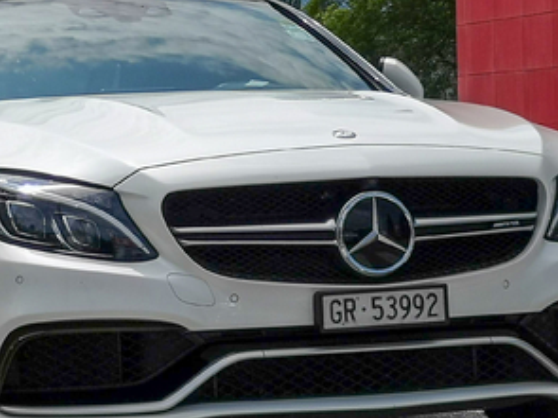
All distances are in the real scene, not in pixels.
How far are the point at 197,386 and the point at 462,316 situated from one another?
764 mm

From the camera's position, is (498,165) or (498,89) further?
(498,89)

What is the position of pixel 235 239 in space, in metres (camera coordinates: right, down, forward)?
(-0.12, 0.08, 5.36)

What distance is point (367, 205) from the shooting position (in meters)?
5.42

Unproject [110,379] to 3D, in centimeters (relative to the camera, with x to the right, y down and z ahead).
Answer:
(-45, 45, 533)

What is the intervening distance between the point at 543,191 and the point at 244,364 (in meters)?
1.01

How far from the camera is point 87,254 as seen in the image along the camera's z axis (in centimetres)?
528

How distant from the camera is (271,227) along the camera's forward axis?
5.37 m

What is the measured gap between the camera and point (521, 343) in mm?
5615

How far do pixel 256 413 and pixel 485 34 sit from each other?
126 feet

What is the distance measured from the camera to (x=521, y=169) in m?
5.68

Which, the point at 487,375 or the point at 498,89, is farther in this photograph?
the point at 498,89

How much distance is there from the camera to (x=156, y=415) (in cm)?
534

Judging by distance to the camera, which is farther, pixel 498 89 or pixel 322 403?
pixel 498 89

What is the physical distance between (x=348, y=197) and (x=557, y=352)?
80 cm

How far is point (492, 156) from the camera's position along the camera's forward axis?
568cm

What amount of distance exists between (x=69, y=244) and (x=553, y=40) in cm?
3612

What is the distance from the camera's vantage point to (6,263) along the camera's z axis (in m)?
5.26

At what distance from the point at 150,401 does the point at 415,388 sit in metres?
0.75

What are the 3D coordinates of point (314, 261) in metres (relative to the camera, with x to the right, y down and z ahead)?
(0.10, 0.14, 5.40)

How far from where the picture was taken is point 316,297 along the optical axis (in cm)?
537
